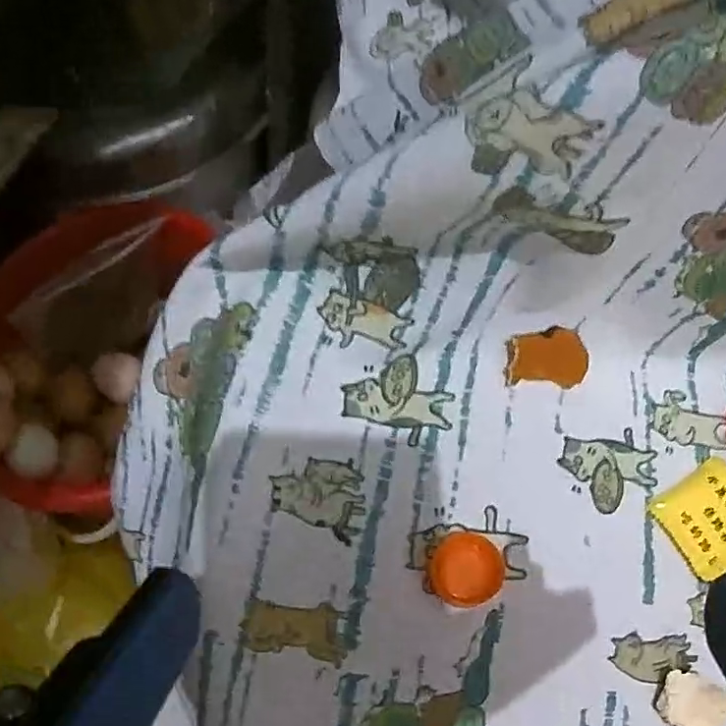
To bring the small beige scrap at pixel 695,705 toward the orange peel scrap at pixel 547,359, should the gripper drag it leftward in the image? Return JSON. -> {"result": "yes"}
If crop_x is updated from the yellow wrapper's center x to the orange peel scrap at pixel 547,359's center x, does the crop move toward the right or left? Return JSON. -> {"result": "left"}
Would the part of the yellow bag at pixel 1,611 survive a crop that discards the right half of the image? Return JSON. -> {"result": "yes"}
From the camera's angle, does the orange bottle cap at pixel 469,568 head right if it's pushed away from the yellow wrapper? Return JSON. -> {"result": "no"}
